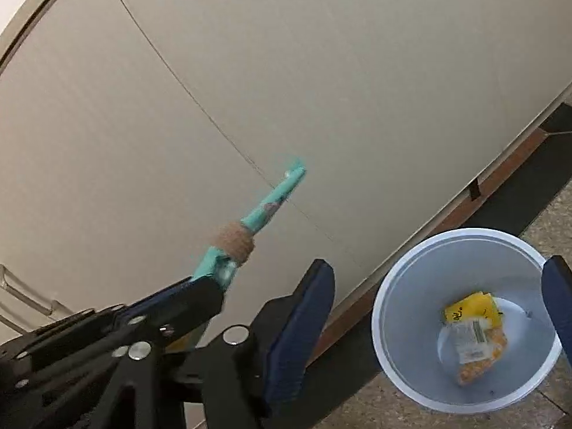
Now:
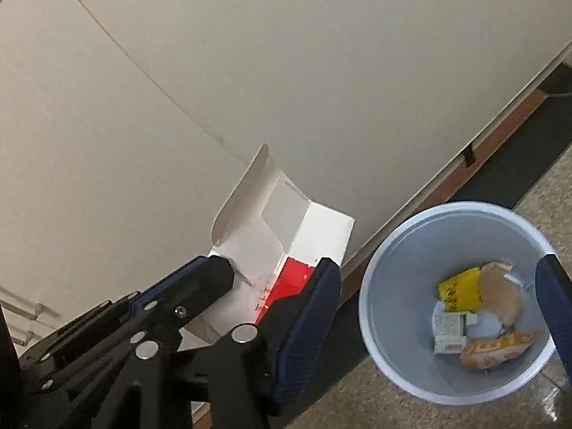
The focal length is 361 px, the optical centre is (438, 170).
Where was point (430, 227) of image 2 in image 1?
[440, 251]
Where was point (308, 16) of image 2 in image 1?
[337, 53]
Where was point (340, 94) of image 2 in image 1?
[361, 126]
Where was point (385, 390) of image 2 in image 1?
[390, 411]
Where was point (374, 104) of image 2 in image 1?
[390, 137]
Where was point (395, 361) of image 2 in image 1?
[405, 374]
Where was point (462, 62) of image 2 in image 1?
[471, 101]
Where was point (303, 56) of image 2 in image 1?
[331, 89]
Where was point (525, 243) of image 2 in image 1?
[528, 267]
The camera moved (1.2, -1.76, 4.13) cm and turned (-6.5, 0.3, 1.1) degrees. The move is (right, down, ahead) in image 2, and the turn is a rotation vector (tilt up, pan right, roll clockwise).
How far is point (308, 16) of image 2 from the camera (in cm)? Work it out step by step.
Same point in image 1: (337, 53)
Lens distortion: too large to triangulate
Depth by eye ~ 32.3 cm
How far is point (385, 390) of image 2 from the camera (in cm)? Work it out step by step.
Same point in image 1: (390, 411)
Lens distortion: too large to triangulate
Depth by eye ~ 57.9 cm
